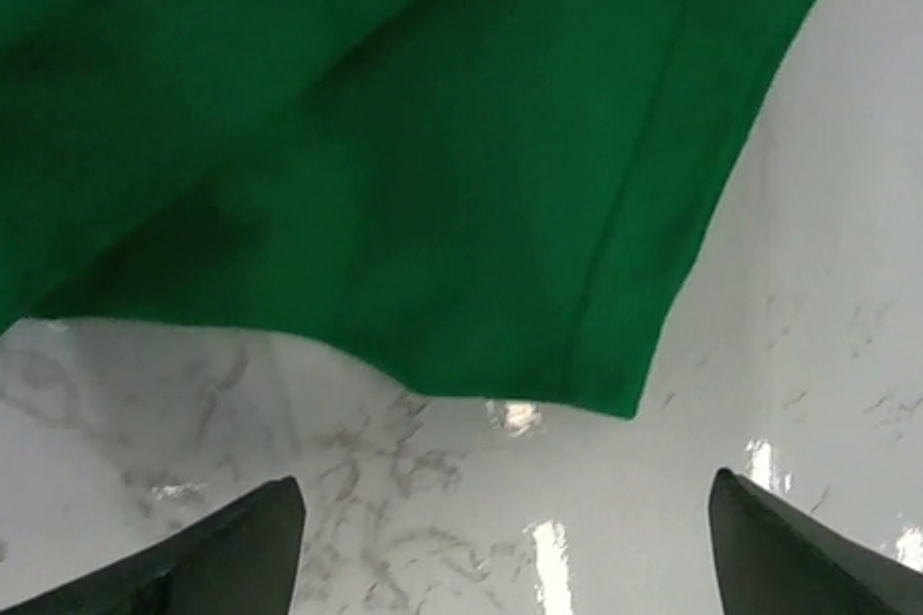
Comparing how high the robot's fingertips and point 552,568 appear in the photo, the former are higher.
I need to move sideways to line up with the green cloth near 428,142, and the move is 1.2 centimeters left.
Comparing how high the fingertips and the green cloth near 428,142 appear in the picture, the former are lower.
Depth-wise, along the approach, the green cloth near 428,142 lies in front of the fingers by 4.0 centimeters.
